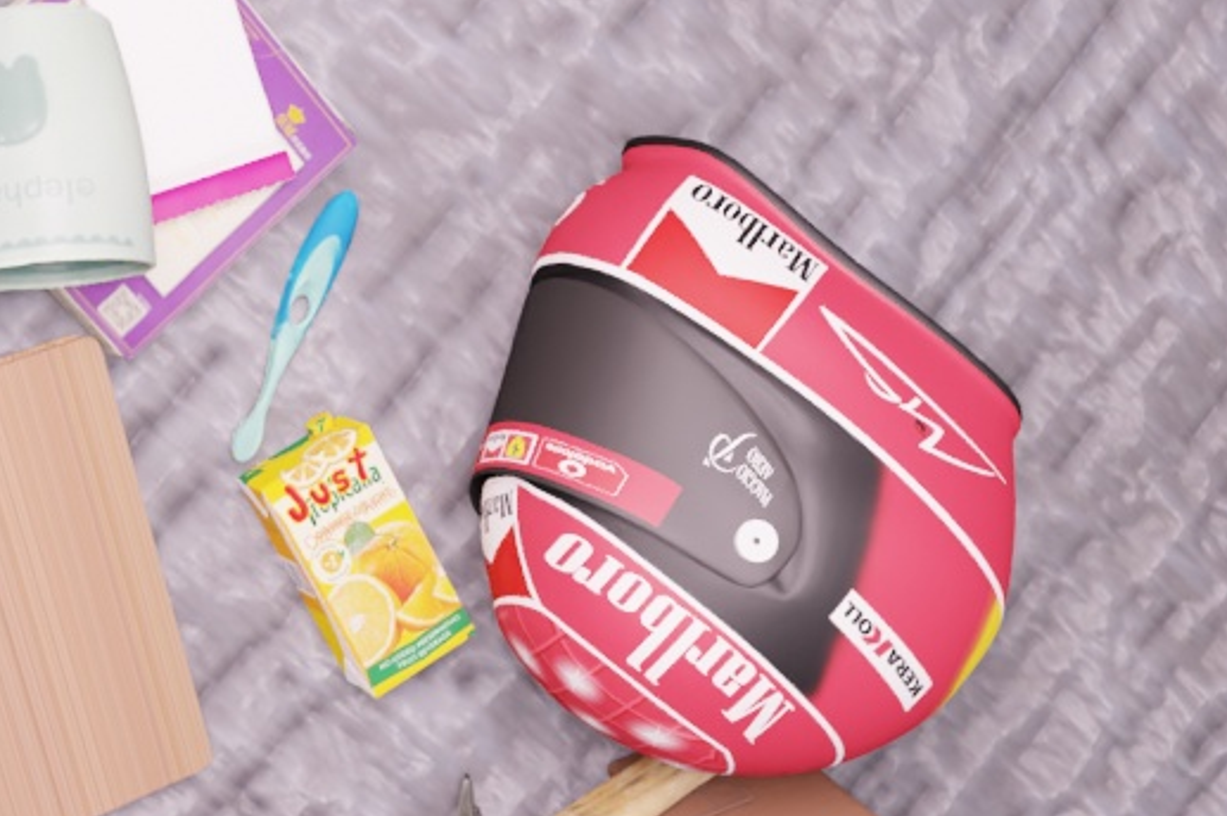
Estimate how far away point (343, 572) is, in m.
0.998
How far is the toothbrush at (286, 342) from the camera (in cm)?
100.5
